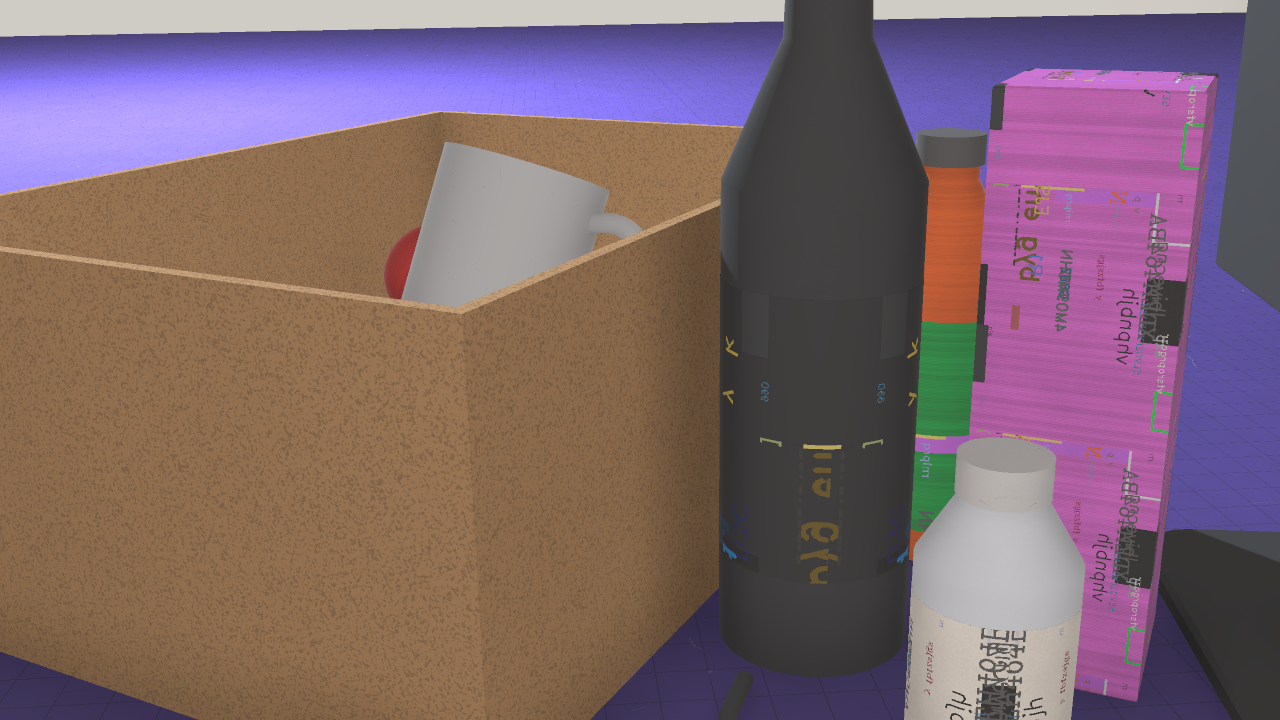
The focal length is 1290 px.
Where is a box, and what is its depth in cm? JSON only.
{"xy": [1095, 319], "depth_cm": 44.5}
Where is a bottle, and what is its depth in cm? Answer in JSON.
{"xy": [995, 594], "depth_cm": 39.1}
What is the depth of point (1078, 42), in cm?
362.6
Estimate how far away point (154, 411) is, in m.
0.44
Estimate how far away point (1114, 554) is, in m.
0.47
